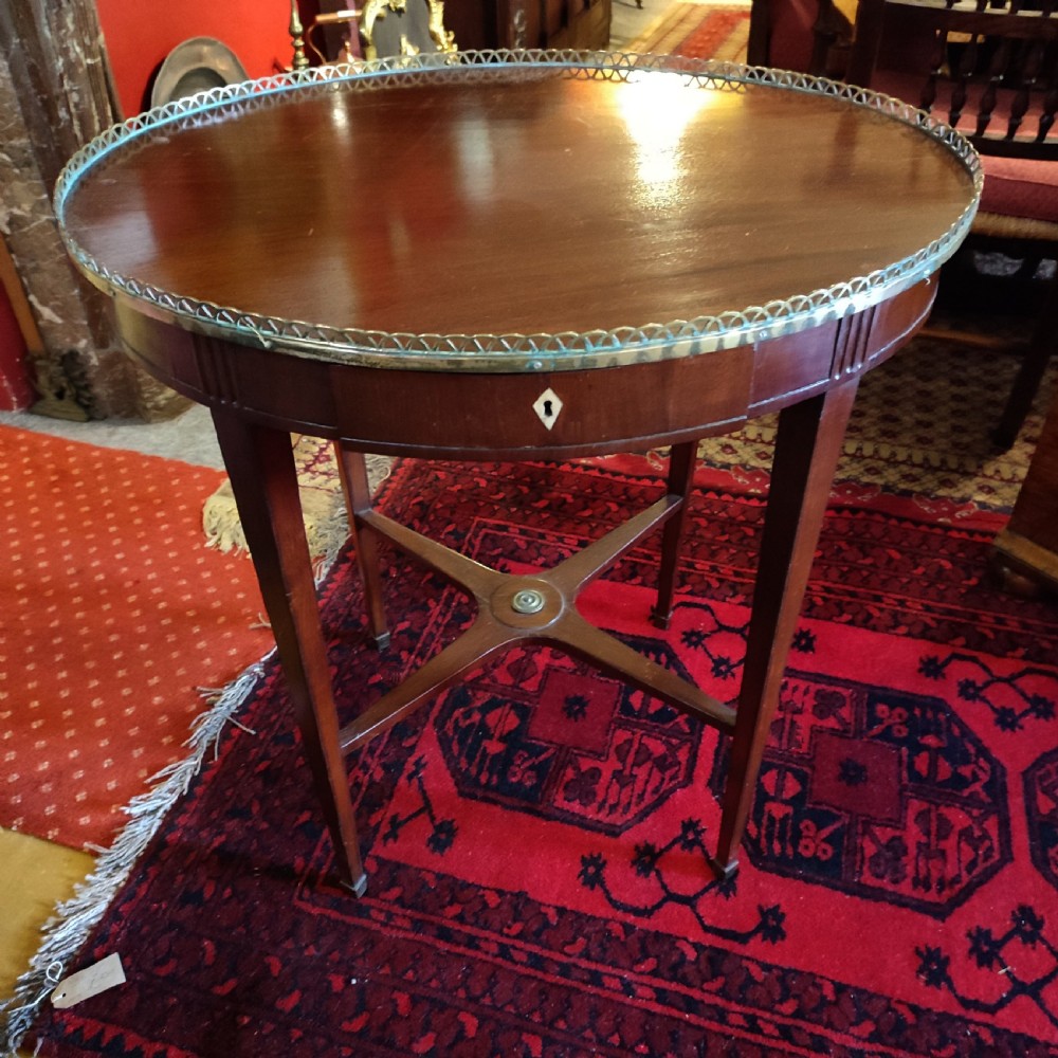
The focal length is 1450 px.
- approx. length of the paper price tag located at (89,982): 0.08 meters.
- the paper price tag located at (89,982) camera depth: 1.52 meters.
